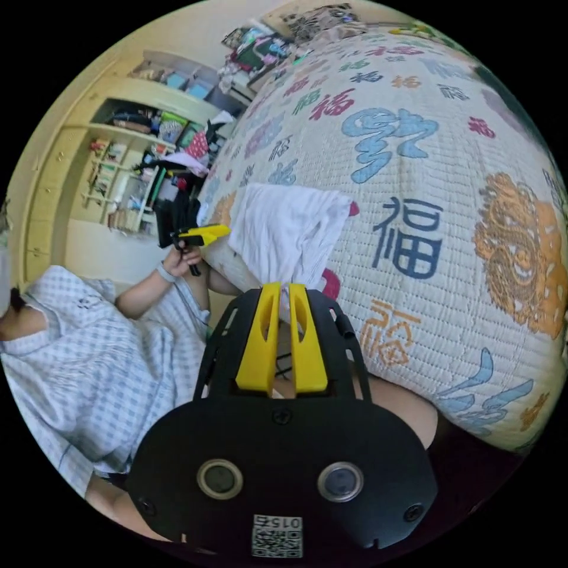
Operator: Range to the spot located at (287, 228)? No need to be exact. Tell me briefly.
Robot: It's 19 cm away.
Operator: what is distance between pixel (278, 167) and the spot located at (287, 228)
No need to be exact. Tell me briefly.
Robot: roughly 18 cm
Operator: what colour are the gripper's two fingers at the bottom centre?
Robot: They're yellow.
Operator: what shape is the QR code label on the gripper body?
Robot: roughly rectangular
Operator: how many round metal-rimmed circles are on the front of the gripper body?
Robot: There are two.
